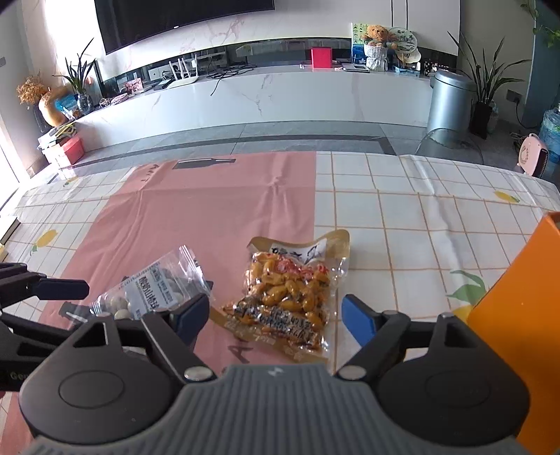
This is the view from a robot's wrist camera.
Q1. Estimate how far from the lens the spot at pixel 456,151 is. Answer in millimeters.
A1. 1125mm

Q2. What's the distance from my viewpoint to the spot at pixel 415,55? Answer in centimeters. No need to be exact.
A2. 113cm

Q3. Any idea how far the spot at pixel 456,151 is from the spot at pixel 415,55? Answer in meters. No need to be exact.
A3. 0.64m

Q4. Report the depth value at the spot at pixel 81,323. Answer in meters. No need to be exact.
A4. 0.20m

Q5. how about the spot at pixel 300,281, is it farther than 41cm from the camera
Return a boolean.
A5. false

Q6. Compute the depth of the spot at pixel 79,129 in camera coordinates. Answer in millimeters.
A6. 1491mm

